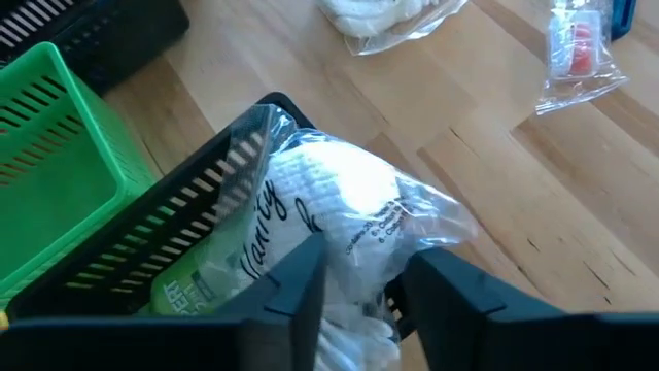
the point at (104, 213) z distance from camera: 0.144 m
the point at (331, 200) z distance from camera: 0.097 m
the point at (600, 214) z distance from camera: 0.161 m
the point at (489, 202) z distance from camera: 0.171 m
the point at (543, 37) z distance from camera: 0.189 m
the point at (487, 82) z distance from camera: 0.188 m
